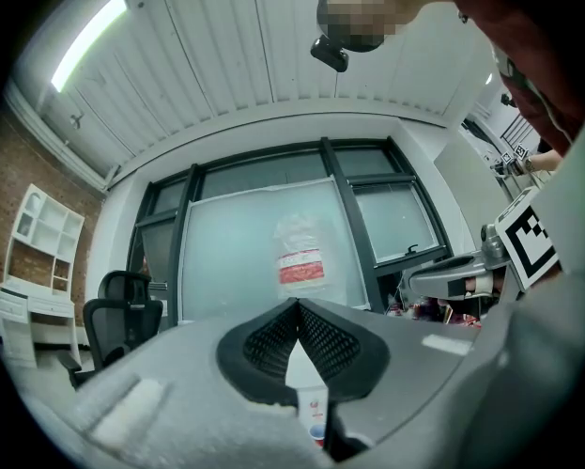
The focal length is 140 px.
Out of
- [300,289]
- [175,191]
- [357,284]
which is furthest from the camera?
[175,191]

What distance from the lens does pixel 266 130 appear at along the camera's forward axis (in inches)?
50.68

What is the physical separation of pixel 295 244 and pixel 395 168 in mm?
1766

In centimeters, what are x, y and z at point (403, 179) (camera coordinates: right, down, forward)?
(113.7, -56.2, 117.3)

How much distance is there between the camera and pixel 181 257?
3.791 feet

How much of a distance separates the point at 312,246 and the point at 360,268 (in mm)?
723

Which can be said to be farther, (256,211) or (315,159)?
(315,159)

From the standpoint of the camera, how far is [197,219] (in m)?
1.30

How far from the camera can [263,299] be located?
3.383 feet

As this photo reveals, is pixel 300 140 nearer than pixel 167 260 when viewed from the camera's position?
No

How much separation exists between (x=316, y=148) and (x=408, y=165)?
1.08 metres

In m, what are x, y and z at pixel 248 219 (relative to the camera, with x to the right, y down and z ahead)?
(-0.402, -0.136, 1.251)

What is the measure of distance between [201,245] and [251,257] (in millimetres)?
529

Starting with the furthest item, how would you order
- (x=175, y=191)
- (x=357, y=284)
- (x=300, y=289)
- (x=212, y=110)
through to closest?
(x=175, y=191) → (x=212, y=110) → (x=357, y=284) → (x=300, y=289)

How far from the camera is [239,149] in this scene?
4.792ft

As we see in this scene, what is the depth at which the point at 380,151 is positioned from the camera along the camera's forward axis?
1.53 m

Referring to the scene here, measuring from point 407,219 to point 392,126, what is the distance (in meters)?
1.20

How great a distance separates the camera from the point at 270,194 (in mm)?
1322

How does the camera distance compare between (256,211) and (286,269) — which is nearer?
(286,269)

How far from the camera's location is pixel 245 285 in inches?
42.18

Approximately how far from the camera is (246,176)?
1.54 meters

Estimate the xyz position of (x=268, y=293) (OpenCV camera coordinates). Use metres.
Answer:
(-0.188, 0.459, 1.043)

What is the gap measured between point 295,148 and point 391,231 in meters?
1.35
